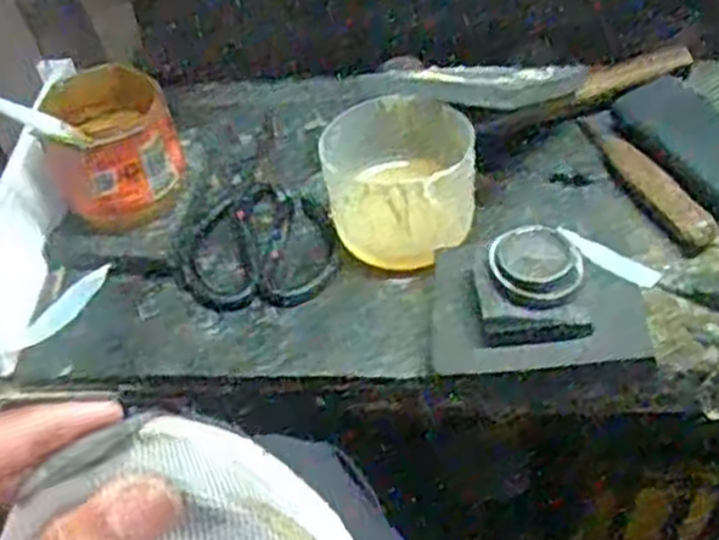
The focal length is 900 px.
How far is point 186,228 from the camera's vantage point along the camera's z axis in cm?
60.5

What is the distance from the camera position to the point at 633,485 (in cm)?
51.9

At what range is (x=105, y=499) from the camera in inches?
9.30

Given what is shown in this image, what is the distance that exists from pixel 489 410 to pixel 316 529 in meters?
0.260

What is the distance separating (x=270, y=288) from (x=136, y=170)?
114 millimetres

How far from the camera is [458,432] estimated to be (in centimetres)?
52.0

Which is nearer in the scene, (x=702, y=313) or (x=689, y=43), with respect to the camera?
(x=702, y=313)

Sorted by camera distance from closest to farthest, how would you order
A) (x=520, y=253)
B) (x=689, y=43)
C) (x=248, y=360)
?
(x=520, y=253) < (x=248, y=360) < (x=689, y=43)

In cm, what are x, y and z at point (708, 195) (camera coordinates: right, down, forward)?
(21.9, -4.7, 55.5)

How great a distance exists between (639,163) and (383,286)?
18.6cm

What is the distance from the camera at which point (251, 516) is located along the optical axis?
0.832 feet

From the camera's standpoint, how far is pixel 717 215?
544 mm

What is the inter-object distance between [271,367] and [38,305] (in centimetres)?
16.4

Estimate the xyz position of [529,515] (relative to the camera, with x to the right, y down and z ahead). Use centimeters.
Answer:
(9.9, 14.2, 51.6)

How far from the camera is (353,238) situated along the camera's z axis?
56.0 centimetres

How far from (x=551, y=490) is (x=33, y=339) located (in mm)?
327

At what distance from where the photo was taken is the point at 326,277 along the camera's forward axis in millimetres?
567

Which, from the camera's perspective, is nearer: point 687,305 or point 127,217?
point 687,305

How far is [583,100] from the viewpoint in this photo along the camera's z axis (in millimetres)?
613

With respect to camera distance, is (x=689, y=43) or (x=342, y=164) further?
(x=689, y=43)

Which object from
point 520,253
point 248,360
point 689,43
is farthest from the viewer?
point 689,43

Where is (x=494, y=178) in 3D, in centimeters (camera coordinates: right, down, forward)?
(9.4, -6.4, 62.2)

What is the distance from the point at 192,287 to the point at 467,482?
20.9 cm
